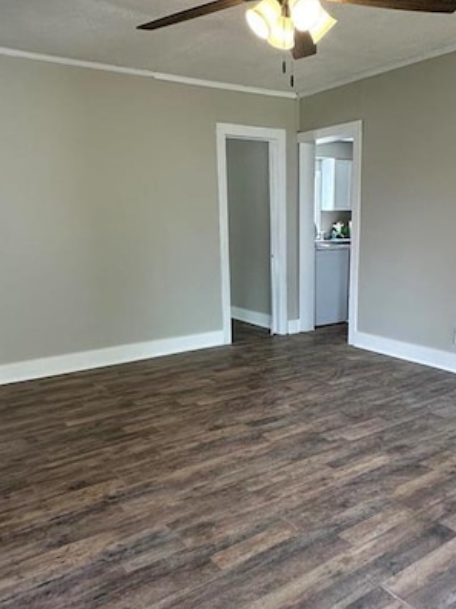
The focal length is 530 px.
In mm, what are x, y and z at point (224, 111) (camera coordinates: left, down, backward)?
(-22, -1807, -5399)

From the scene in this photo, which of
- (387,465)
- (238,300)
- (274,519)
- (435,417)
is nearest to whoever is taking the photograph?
(274,519)

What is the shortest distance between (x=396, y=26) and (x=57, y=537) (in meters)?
3.70

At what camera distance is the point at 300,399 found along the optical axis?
12.6 feet

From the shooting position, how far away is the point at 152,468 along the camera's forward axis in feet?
9.51

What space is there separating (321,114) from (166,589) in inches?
186

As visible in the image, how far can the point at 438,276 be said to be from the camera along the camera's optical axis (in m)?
4.40

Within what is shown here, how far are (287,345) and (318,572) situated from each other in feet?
11.8

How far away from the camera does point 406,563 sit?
6.30 feet

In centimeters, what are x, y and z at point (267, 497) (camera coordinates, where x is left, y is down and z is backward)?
(-21, 96, -249)

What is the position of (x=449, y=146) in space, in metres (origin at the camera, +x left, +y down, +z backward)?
(-1.80, -1.23, -4.24)

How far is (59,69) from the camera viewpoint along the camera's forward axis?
4.64 meters

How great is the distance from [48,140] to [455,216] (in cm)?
334

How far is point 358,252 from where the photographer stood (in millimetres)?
5137

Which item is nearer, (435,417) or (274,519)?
(274,519)

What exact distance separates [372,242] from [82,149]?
2.67 meters

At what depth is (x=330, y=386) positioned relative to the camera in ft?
13.4

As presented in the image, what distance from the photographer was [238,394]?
4026 millimetres

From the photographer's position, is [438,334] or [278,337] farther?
[278,337]

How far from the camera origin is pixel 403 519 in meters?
2.22

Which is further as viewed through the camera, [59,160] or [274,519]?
[59,160]

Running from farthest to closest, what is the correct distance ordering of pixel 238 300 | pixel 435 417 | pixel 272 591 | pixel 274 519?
pixel 238 300 → pixel 435 417 → pixel 274 519 → pixel 272 591

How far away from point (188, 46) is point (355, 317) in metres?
2.75
